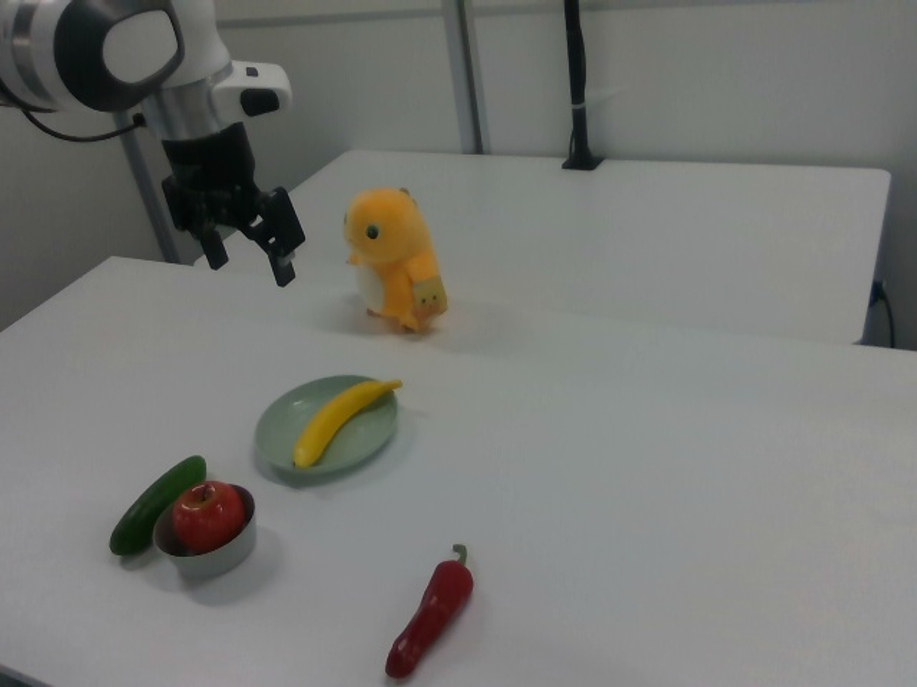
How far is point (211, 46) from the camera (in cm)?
73.8
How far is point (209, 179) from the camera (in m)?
0.79
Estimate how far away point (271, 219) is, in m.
0.81
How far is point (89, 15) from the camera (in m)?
0.63
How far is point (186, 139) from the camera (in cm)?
77.3
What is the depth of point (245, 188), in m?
0.81
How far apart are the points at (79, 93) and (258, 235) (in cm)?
22.5
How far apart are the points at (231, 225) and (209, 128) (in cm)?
11.5
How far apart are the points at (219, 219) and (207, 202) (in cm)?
2.3
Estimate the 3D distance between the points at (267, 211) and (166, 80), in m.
0.14
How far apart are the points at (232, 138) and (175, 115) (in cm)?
5.6
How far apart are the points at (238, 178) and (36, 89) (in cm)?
19.1
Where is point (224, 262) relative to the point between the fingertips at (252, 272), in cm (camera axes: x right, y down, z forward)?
-3.6, -1.2, 2.2
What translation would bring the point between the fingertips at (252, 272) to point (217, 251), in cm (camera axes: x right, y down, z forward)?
-4.0, -2.3, 1.0
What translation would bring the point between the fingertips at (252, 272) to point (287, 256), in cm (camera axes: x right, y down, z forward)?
4.4, -1.2, -4.2
